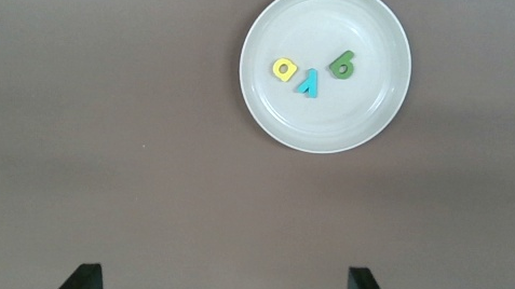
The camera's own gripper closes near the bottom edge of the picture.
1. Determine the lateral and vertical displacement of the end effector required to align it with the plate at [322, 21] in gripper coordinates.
Right 9.1 centimeters / up 14.2 centimeters.
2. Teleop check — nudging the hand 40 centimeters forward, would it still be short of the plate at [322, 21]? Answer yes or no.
No.
